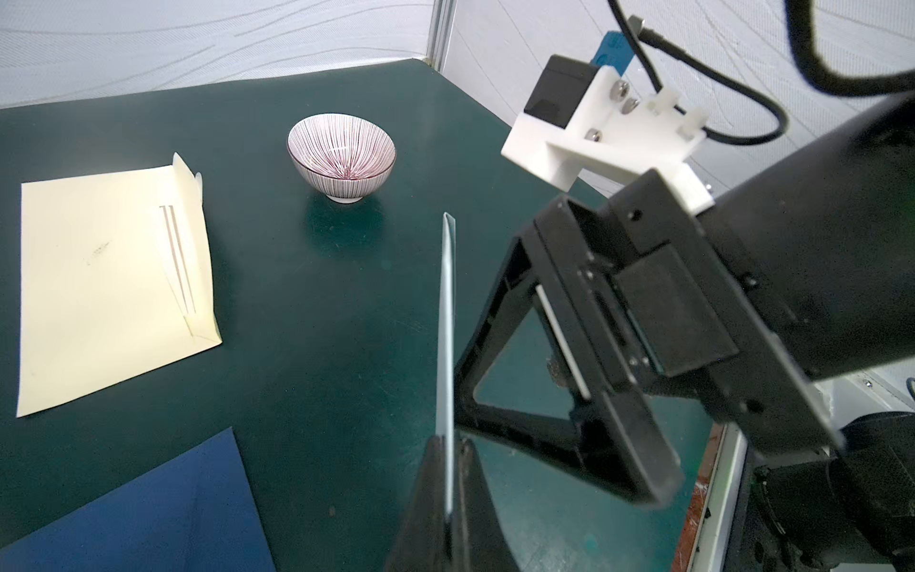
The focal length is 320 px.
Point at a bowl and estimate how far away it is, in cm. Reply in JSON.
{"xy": [341, 149], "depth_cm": 38.6}
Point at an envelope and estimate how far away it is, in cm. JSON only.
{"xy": [116, 247], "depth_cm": 27.7}
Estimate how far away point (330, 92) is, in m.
0.510
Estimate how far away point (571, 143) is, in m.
0.130
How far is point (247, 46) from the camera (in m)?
0.462
